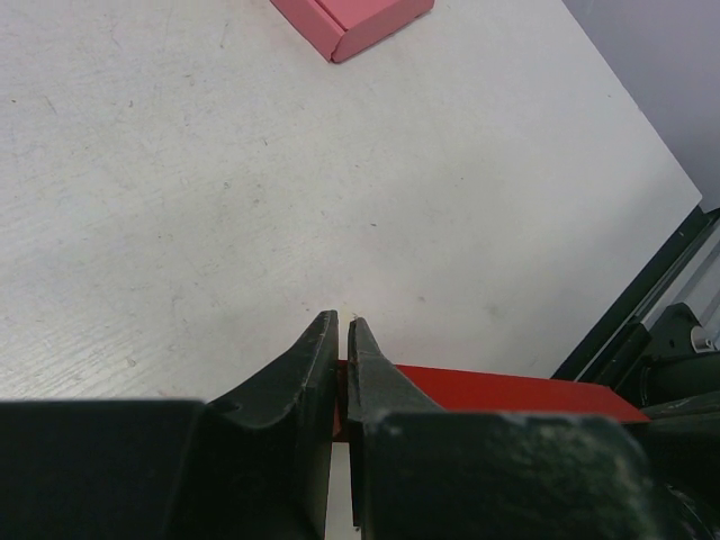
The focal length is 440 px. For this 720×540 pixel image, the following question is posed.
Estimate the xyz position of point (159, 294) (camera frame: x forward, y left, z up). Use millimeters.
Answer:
(208, 94, -9)

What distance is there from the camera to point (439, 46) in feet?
1.154

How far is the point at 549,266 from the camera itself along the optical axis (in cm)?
32.3

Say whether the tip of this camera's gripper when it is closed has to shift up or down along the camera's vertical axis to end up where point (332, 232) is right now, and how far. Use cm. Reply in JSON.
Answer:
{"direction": "up", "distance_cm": 4.2}

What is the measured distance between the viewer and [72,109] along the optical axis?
0.218 meters

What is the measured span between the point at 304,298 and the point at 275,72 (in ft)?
0.483

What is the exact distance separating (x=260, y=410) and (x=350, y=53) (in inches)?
11.35

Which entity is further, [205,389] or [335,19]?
[335,19]

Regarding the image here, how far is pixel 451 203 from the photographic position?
0.996 feet

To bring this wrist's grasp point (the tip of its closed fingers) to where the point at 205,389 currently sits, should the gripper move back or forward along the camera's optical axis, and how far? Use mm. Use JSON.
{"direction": "forward", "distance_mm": 53}

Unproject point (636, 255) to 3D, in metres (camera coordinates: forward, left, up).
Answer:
(0.371, -0.236, 0.016)

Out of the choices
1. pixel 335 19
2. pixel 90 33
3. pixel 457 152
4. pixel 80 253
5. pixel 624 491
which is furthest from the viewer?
pixel 457 152

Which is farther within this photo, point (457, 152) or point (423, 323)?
point (457, 152)

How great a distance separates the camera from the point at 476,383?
151 mm

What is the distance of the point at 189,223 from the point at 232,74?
10.2cm

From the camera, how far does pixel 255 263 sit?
23.2 centimetres

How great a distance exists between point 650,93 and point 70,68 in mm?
566

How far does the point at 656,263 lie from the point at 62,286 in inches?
17.25

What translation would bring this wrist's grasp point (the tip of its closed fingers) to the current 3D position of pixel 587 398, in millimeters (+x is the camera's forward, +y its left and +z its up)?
(23, -96, -32)

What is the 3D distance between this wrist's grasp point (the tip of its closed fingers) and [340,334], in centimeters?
9.2

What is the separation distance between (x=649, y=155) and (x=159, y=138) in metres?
0.445

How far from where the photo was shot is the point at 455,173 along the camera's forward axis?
0.314 meters

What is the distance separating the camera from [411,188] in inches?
11.52

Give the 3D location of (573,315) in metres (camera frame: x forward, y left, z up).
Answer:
(0.317, -0.155, -0.029)

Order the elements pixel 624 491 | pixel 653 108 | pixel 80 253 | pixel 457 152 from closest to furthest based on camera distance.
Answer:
pixel 624 491 → pixel 80 253 → pixel 457 152 → pixel 653 108

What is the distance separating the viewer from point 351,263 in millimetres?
256
